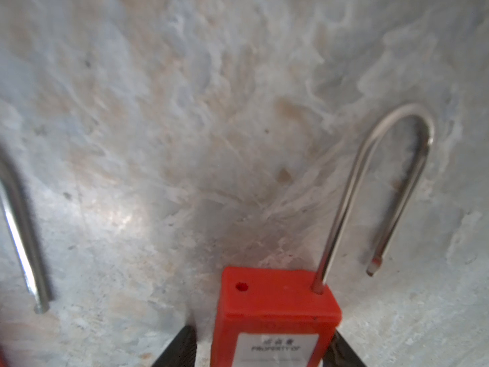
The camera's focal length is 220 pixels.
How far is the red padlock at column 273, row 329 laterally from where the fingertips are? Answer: right: 0.7 centimeters
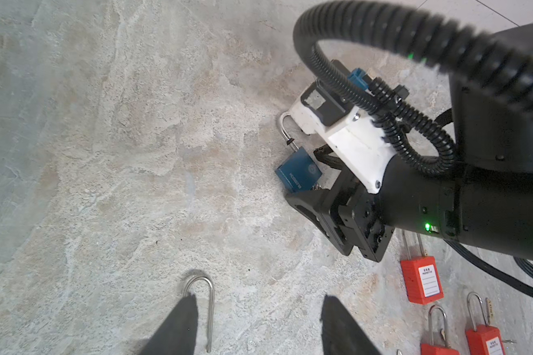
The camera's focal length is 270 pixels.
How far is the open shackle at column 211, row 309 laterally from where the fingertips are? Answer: left: 3.9 centimeters
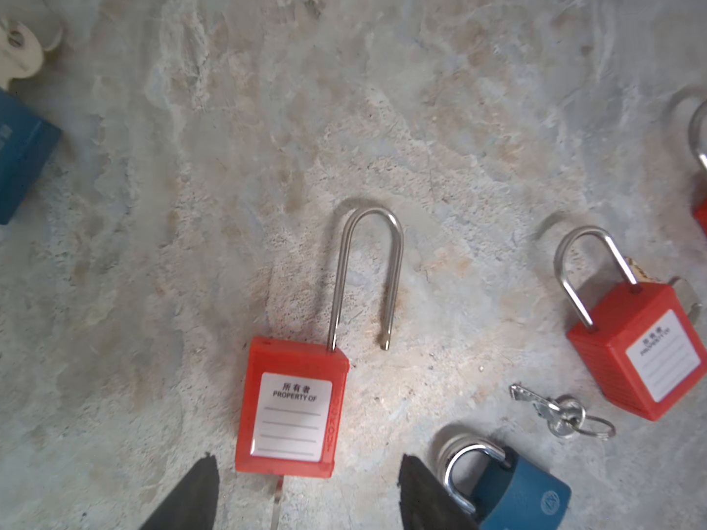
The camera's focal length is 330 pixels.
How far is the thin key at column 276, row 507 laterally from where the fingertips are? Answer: left: 1.3 centimeters
